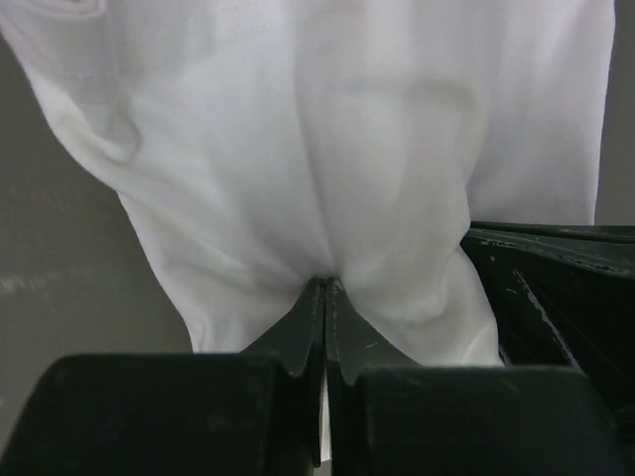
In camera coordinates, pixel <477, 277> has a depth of 14.8 cm.
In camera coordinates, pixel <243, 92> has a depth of 12.1 cm.
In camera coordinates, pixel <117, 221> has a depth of 12.3 cm.
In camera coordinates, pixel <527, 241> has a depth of 12.6 cm.
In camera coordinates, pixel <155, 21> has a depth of 10.8 cm.
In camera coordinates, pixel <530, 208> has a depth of 16.6 cm.
